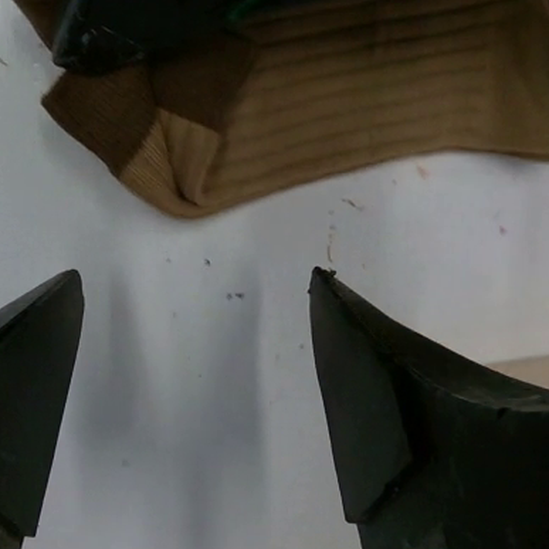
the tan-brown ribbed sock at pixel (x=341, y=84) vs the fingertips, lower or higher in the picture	higher
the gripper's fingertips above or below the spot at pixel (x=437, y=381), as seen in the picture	above
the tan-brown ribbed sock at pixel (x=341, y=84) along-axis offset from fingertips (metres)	0.065
